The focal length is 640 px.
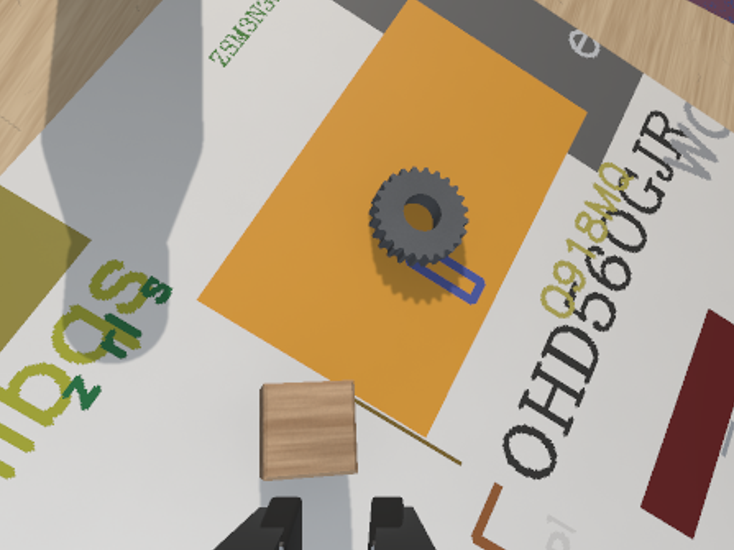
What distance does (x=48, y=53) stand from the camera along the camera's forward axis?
0.248 meters

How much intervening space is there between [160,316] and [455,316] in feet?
0.364

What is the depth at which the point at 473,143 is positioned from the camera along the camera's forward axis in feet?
0.901

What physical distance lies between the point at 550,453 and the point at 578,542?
0.109 feet

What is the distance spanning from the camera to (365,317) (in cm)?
24.6

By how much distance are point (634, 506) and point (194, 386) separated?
174 millimetres

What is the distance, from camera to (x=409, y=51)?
0.279m

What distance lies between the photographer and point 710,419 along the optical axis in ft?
0.872

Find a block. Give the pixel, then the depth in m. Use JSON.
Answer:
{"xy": [307, 430], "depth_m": 0.203}

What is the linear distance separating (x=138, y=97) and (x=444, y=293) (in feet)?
0.463

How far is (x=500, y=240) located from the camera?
26.6cm

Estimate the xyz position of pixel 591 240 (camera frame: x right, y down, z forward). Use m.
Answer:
(0.099, -0.015, 0.275)

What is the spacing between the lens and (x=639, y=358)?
266mm

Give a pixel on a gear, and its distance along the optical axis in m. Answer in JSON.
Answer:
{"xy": [434, 202], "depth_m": 0.254}

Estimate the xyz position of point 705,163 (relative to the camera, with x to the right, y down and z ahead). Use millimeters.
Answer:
(164, -54, 299)

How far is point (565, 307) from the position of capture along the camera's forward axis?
10.41 inches
